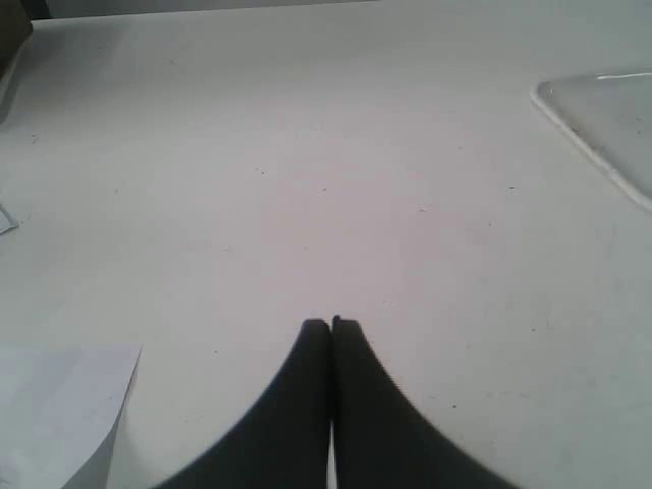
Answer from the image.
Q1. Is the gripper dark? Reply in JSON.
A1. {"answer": "yes"}

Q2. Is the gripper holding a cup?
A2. No, the gripper isn't holding a cup.

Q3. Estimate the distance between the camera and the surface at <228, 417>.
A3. 248 mm

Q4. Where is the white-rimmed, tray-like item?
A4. On the pale surface, at upper right.

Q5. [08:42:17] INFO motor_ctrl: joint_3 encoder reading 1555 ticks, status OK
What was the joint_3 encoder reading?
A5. The joint_3 encoder reading was 1555 ticks.

